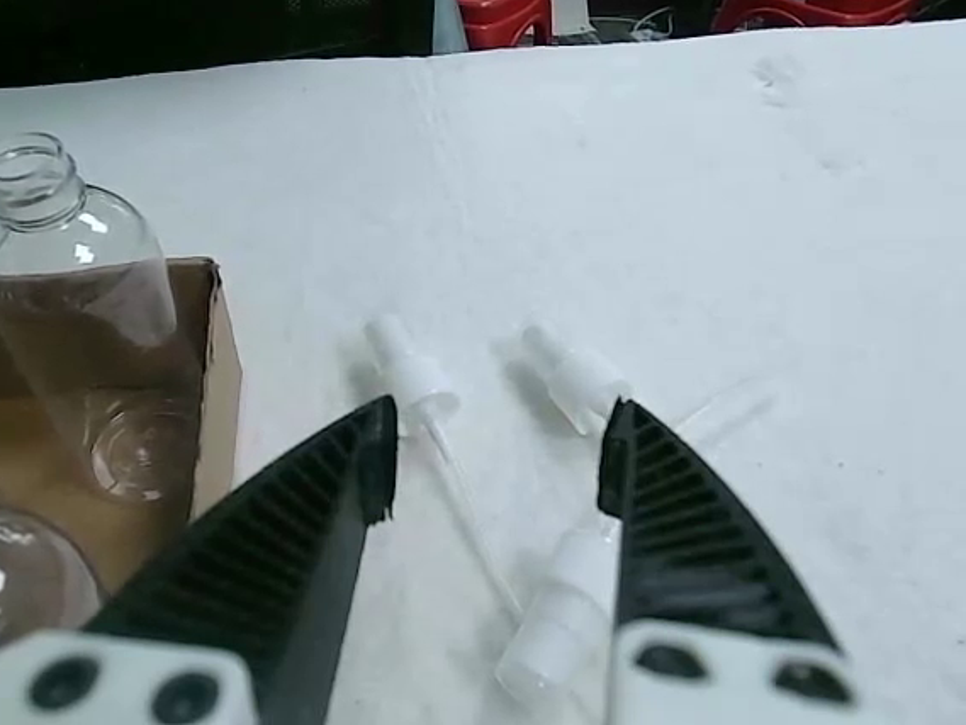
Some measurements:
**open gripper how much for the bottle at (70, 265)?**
1.7 inches

